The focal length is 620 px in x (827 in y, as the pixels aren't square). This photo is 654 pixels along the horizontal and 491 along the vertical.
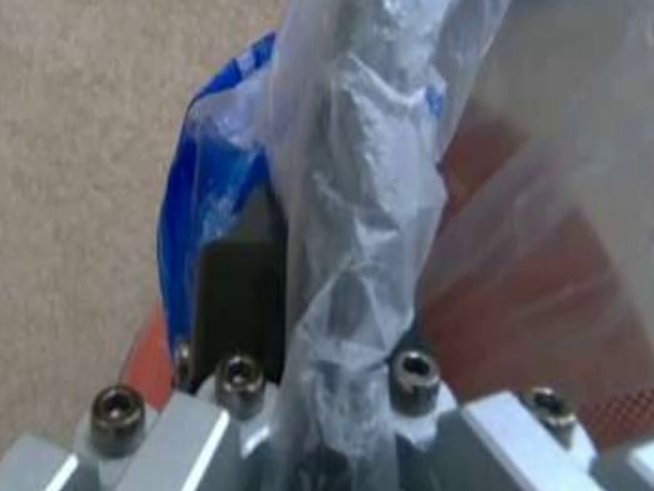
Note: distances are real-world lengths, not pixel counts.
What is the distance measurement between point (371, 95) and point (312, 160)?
0.039ft

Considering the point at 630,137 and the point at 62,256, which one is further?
the point at 62,256

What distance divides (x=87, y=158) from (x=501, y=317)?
0.307 meters

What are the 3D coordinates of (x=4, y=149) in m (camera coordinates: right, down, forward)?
(-0.215, -0.048, 0.387)

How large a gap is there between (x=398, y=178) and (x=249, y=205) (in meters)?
0.036

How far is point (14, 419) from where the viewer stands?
344 mm

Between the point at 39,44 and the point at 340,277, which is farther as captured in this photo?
the point at 39,44

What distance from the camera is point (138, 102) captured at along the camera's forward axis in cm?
44.3

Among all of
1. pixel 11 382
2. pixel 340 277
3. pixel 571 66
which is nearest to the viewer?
pixel 340 277

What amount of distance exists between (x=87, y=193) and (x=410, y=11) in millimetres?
349

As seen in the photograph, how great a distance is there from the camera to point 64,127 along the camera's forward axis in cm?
41.0

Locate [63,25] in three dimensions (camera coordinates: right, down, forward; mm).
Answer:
(-194, -122, 433)

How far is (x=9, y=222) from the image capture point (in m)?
0.374

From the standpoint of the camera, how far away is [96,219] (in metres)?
0.402

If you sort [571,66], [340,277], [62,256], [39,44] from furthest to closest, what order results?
[39,44] → [62,256] → [571,66] → [340,277]

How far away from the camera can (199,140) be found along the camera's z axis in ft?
0.485

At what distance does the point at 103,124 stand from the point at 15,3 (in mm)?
96

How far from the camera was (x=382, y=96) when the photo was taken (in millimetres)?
99

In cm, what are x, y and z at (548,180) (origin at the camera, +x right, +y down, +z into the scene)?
(6.3, -1.4, 18.9)

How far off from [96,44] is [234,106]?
0.336 meters

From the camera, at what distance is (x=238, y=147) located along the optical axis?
145 mm

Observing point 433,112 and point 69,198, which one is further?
point 69,198

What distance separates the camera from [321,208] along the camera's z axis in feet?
0.322
